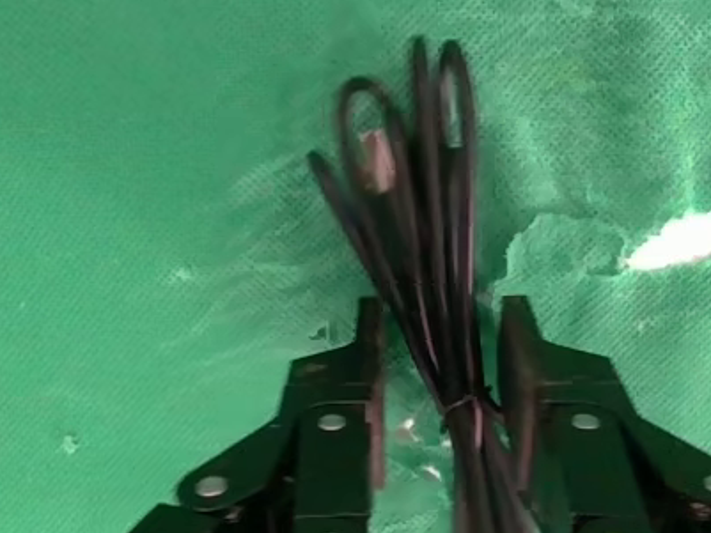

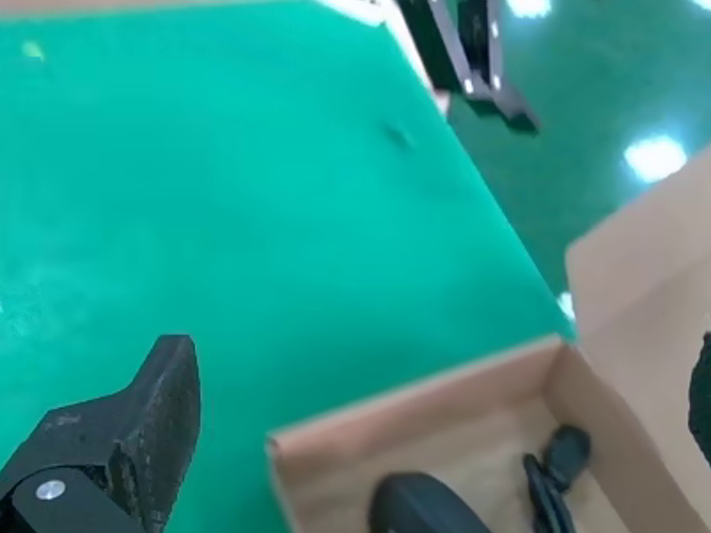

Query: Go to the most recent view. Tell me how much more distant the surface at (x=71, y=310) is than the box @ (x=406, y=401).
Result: roughly 7.1 cm
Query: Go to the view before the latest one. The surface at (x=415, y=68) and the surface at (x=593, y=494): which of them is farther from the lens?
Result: the surface at (x=415, y=68)
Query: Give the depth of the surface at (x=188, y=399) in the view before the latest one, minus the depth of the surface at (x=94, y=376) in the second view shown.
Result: -28.9 cm
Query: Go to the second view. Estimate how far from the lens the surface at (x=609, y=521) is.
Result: roughly 42.2 cm
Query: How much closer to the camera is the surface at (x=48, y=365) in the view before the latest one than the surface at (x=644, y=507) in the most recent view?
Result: 23.5 cm
